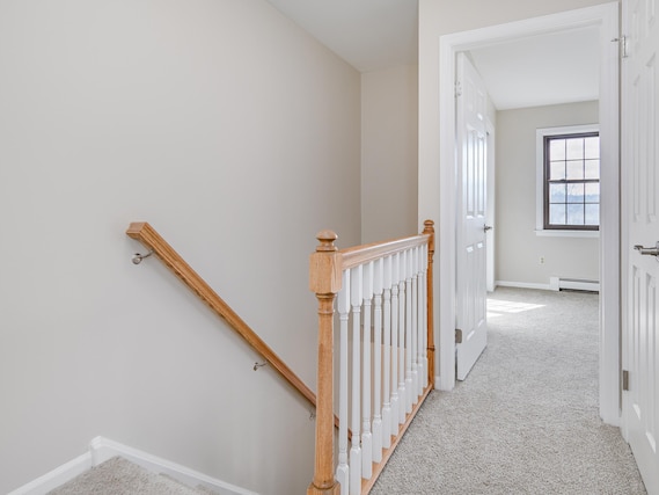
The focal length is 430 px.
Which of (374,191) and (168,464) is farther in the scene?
(374,191)

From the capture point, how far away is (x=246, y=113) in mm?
2639

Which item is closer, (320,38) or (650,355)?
(650,355)

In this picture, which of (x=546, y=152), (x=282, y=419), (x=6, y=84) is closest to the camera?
(x=6, y=84)

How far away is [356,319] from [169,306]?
1.02 metres

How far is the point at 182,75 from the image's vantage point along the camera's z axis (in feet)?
7.17

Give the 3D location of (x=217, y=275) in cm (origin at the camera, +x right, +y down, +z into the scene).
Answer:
(-62, 15, 241)

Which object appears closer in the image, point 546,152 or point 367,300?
point 367,300

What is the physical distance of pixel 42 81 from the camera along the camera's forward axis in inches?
62.2

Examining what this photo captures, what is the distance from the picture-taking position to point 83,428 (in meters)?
1.69

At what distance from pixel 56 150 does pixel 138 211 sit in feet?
1.36

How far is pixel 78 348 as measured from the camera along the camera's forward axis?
168 centimetres

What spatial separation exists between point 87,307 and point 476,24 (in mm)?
2443

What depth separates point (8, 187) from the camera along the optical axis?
4.86ft

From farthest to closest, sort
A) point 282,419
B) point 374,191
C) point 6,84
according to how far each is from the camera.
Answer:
point 374,191 > point 282,419 > point 6,84

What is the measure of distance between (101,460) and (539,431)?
6.37ft

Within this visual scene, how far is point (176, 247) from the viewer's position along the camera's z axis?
2.15 metres

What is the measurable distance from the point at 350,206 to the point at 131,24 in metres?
2.34

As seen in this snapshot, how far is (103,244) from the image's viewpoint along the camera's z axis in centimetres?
178

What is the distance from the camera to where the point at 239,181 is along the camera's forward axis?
8.48 ft

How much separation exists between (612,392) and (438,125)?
1695 mm

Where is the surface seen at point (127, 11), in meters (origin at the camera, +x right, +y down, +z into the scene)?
(-0.87, -1.03, 1.89)

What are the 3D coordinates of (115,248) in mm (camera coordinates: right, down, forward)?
(-898, 5, 1826)
